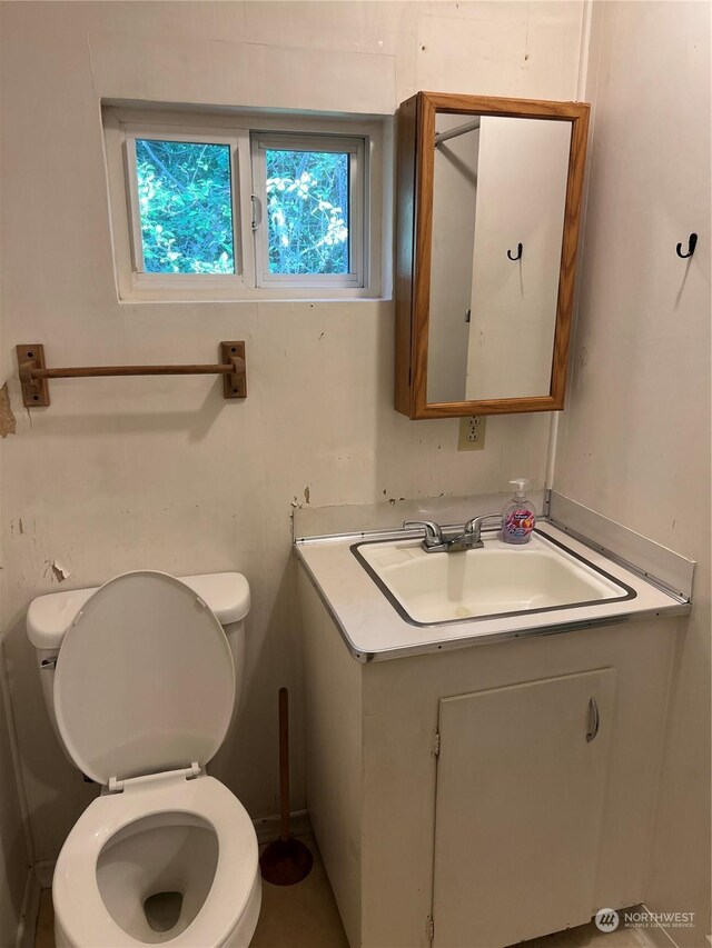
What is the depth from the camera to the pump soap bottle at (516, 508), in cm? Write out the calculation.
Edge pixels: (521, 479), (516, 545)
True size across the view ≈ 16.5 cm
Apparent size = √((521 − 516)² + (545 − 479)²) = 66 px
Focal length ≈ 690 px
Distance = focal length × true size ÷ apparent size = 690 × 16.5 ÷ 66 = 172.5 cm
